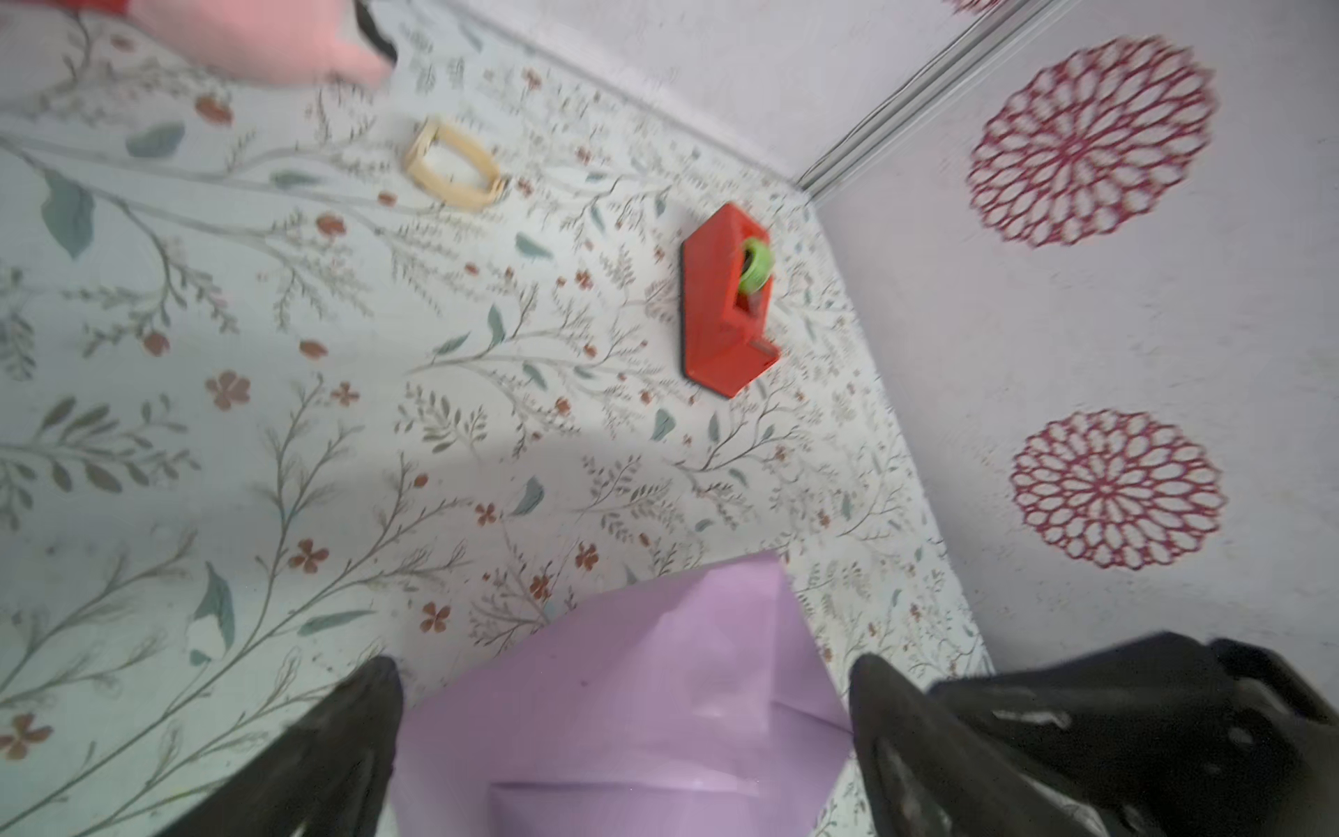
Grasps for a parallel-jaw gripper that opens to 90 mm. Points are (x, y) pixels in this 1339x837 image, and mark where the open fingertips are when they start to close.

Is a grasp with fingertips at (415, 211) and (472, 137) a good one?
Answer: Yes

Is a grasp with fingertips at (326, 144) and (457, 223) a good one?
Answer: No

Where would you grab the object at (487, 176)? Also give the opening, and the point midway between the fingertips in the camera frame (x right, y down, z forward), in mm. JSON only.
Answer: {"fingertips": [[397, 142], [510, 213]], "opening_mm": 79, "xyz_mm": [-119, -151, 322]}

